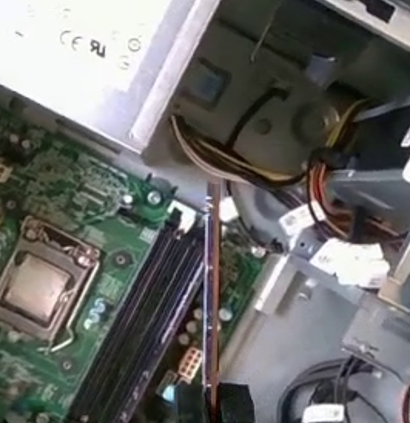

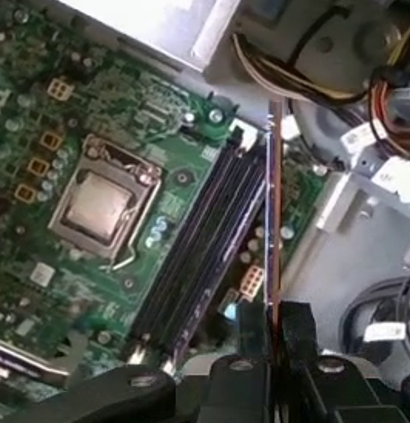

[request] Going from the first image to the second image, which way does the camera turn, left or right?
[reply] left
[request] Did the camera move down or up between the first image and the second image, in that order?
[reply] down
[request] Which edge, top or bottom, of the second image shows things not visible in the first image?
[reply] bottom
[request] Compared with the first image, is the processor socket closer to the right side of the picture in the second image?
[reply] yes
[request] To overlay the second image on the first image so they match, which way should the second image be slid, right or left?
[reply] left
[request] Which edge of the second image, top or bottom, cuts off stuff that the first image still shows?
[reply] top
